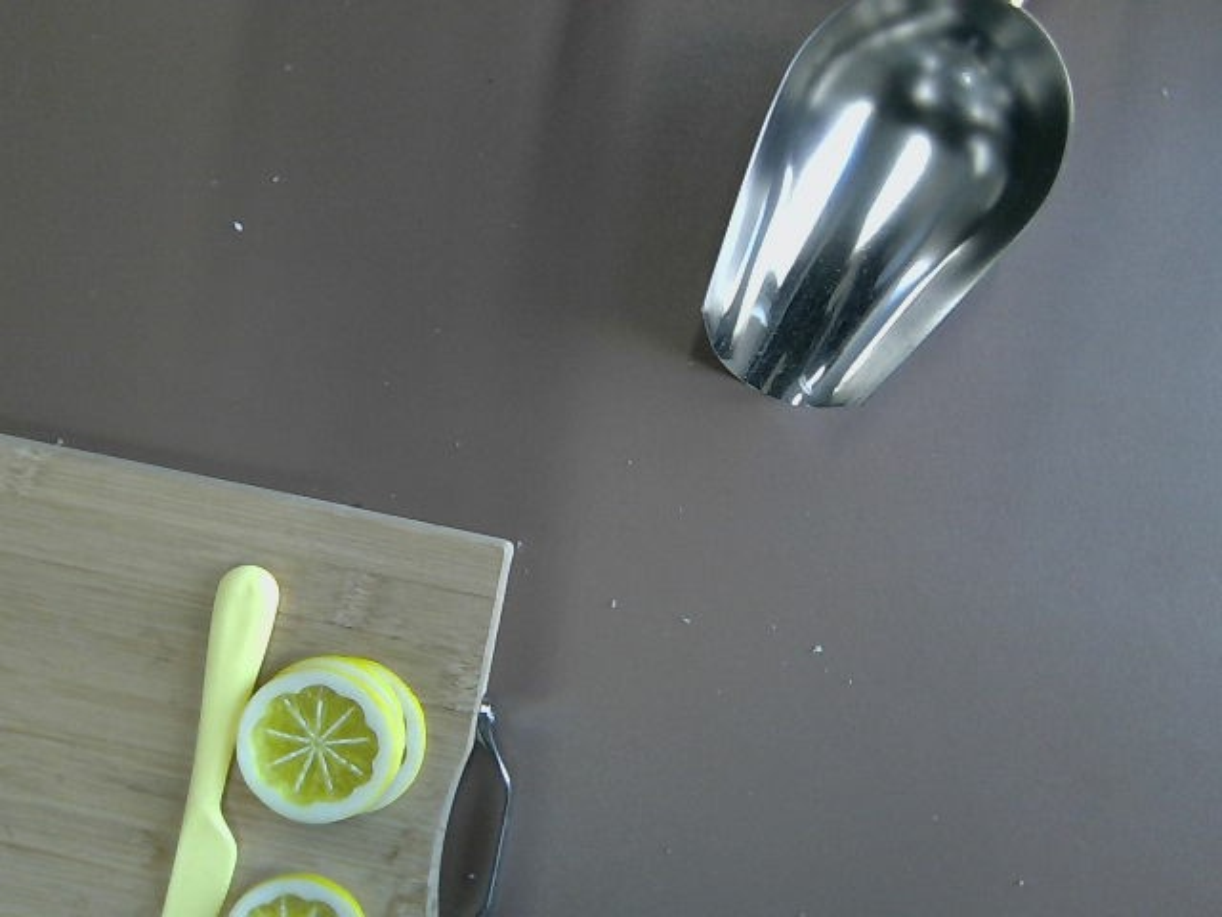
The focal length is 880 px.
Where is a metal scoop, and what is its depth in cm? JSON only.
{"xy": [909, 148], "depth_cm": 31.1}
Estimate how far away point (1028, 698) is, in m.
0.342
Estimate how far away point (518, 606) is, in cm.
34.7
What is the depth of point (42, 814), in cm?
34.0
